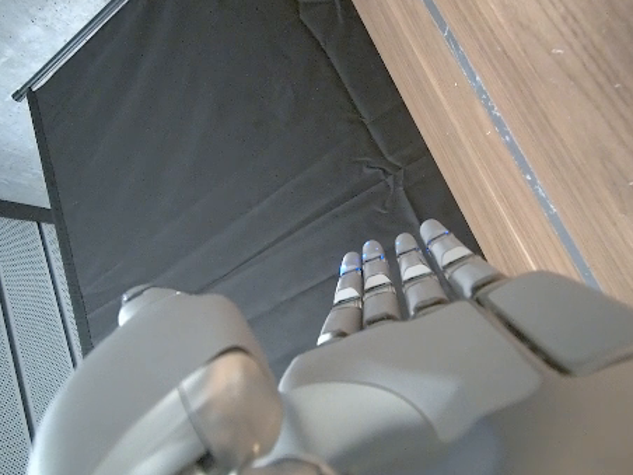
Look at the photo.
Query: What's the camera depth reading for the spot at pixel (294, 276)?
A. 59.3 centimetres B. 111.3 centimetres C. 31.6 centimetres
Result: A
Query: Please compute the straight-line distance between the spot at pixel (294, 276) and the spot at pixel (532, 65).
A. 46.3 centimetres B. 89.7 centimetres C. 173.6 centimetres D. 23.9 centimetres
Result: A
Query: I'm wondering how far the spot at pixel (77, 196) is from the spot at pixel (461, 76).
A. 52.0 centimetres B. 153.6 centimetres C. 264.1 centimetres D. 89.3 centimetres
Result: D
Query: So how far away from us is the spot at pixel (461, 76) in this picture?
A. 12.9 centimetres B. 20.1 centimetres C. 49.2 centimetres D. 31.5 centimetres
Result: D
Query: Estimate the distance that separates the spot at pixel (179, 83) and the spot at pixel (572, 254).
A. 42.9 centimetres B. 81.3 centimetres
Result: B
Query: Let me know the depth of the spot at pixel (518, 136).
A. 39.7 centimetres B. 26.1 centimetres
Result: B
